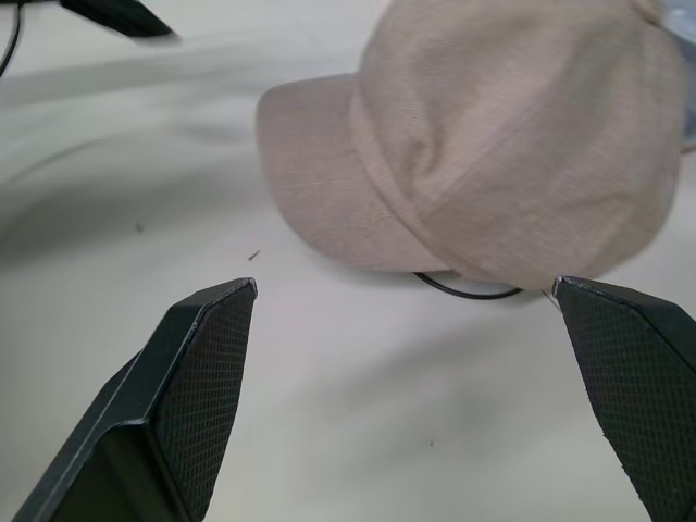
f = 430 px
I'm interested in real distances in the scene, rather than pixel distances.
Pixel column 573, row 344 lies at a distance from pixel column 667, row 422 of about 3 centimeters.
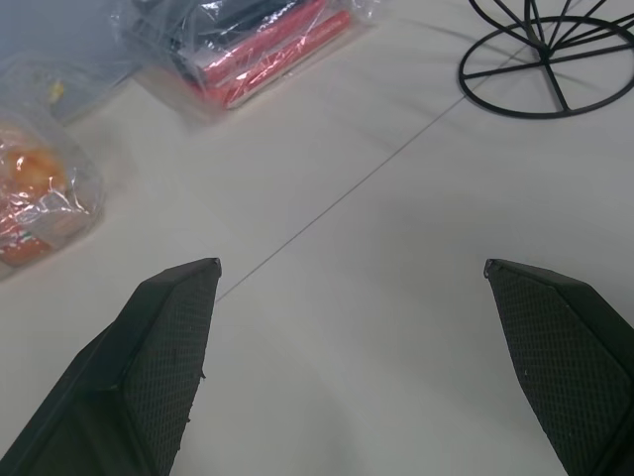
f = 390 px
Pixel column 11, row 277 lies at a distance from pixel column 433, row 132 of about 41 centimeters.
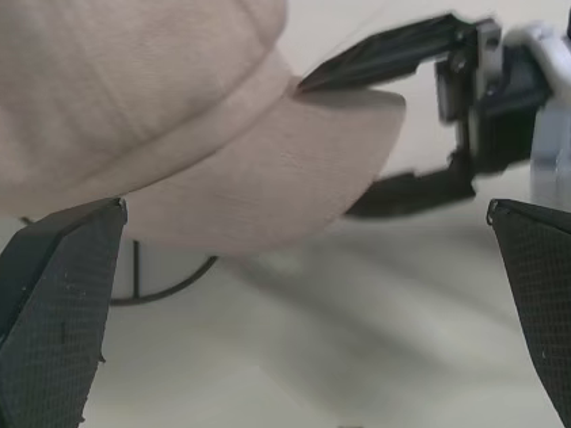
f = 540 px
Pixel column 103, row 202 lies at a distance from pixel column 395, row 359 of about 22 centimeters.
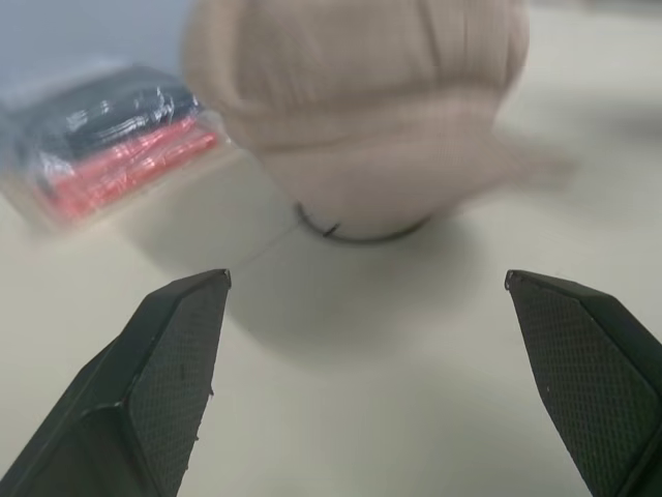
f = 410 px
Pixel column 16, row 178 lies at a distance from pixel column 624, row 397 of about 56 centimeters.
